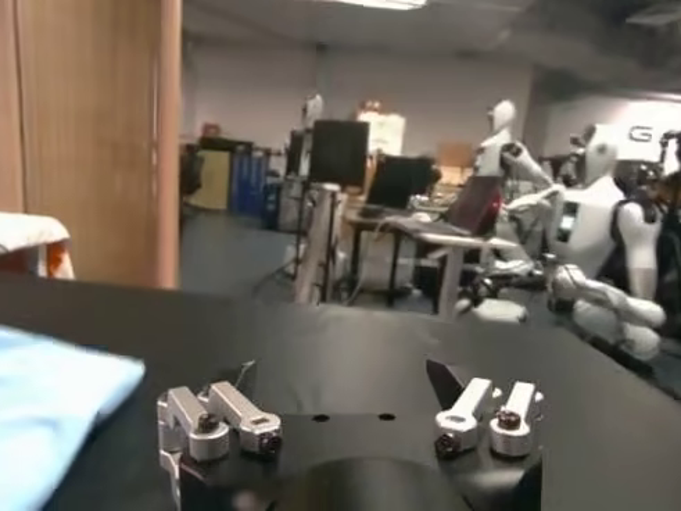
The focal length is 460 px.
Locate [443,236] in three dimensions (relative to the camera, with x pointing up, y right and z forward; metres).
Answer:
(0.068, 0.372, 1.682)

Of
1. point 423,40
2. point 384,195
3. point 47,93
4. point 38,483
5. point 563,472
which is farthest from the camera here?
point 423,40

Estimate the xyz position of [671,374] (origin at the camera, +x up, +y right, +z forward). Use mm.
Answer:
(-689, 1925, 2696)

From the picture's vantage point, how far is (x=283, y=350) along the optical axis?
0.542 meters

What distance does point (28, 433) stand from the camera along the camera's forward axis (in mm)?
294

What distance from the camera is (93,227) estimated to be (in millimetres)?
1892

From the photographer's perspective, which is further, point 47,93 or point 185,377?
point 47,93

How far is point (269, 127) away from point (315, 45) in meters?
1.349

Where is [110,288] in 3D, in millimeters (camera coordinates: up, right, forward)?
(-51, -358, 693)

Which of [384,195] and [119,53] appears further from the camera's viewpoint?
[384,195]

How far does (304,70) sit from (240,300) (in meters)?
6.559

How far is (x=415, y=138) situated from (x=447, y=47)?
50.98 inches

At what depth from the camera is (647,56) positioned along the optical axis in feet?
19.968

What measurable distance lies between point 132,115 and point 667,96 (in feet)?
22.243

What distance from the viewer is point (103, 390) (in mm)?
359

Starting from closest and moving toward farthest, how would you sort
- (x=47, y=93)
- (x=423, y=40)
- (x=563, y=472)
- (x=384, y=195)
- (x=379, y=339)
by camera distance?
(x=563, y=472)
(x=379, y=339)
(x=47, y=93)
(x=384, y=195)
(x=423, y=40)

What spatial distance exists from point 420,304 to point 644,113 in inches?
187.65

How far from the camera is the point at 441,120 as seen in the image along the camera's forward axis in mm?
6662

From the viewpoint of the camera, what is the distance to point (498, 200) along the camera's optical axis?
1.768 m

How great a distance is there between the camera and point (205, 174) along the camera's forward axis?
6.462 metres

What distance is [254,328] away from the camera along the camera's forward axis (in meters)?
0.601

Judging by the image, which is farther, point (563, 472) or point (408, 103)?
point (408, 103)

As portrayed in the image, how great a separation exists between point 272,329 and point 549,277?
1.181 m
